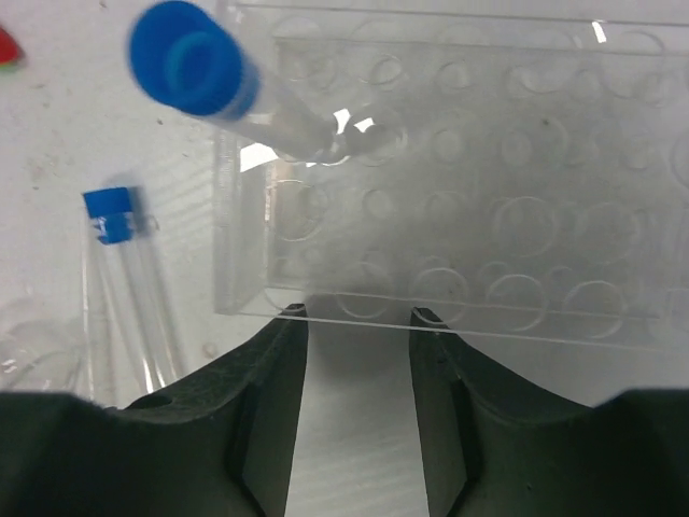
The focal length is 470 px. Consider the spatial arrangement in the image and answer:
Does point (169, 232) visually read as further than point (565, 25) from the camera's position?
Yes

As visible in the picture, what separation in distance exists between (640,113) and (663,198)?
0.026 meters

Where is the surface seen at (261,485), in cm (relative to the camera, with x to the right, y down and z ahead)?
(-1.4, 3.9, 8.1)

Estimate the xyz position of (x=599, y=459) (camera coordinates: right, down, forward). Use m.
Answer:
(0.021, 0.016, 0.037)

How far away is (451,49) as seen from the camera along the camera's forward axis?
0.437ft

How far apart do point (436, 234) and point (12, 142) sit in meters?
0.142

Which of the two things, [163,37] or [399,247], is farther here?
[399,247]

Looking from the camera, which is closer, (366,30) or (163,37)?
(163,37)

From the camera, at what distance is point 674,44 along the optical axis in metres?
0.125

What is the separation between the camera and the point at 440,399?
88 mm

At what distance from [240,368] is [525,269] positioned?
0.093 meters

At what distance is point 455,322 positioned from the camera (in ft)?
0.487

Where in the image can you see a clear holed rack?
[517,182]

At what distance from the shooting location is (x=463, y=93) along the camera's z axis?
5.32 inches

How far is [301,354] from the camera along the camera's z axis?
131 millimetres

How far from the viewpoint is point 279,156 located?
0.478 feet

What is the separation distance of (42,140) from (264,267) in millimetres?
84

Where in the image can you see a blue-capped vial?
[200,65]

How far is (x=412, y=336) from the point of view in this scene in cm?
13.4
